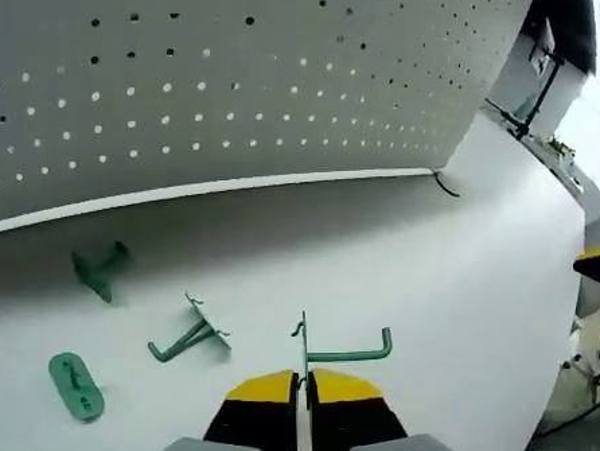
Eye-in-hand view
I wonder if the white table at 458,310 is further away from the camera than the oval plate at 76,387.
yes
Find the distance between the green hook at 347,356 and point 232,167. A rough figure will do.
The real-world distance between the green hook at 347,356 and point 232,167 is approximately 18 centimeters.
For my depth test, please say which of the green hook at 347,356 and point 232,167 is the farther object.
From the camera's viewpoint, the farther of the green hook at 347,356 and point 232,167 is point 232,167.
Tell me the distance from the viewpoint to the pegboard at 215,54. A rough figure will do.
The distance between the lens and the pegboard at 215,54 is 16 centimeters.
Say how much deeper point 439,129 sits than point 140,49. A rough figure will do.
The depth of point 439,129 exceeds that of point 140,49 by 21 centimeters.
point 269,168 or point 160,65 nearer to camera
The nearer to the camera, of point 269,168 and point 160,65, is point 160,65.
